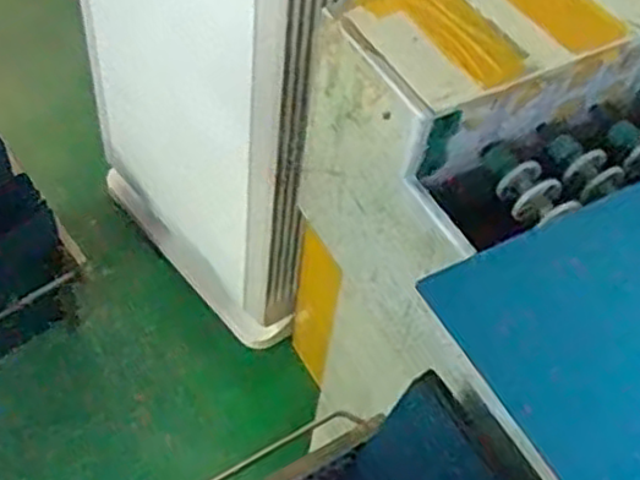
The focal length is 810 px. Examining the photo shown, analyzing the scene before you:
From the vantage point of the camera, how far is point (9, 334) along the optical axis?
4.759ft

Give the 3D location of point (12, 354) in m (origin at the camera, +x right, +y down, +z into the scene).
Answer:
(-0.572, 0.213, 1.470)

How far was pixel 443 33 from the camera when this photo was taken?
65.0 centimetres

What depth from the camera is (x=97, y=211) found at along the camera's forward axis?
1852 mm

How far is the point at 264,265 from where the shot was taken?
1537mm

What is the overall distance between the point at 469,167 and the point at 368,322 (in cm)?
20.2

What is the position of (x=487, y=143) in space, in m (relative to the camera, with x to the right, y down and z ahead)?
(0.136, -0.081, 0.693)

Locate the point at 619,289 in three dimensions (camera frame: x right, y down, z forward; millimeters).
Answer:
(221, 35, 651)

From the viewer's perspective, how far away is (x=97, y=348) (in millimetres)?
1507

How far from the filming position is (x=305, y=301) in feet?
5.285

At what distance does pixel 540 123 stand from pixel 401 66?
15.2 cm

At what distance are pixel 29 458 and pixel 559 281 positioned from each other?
1151 mm

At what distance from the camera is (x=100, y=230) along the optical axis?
1.814 meters

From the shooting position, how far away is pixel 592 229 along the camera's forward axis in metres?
0.637

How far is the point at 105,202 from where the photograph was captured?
1.861m

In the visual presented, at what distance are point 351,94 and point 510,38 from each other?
0.431 feet
